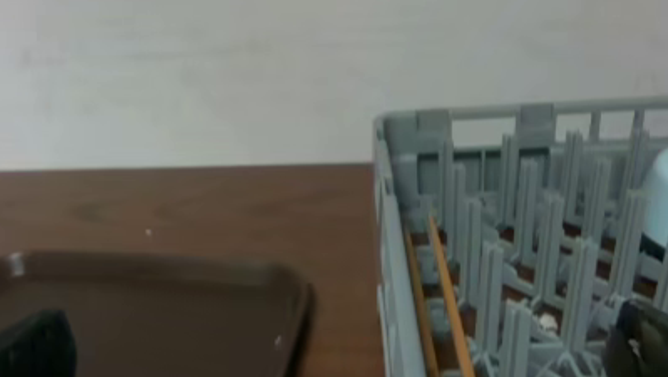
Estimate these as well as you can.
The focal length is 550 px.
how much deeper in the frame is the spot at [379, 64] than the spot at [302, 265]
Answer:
11.5 cm
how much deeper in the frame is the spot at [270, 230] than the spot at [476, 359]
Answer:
18.6 cm
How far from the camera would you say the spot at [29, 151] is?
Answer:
67.2 cm
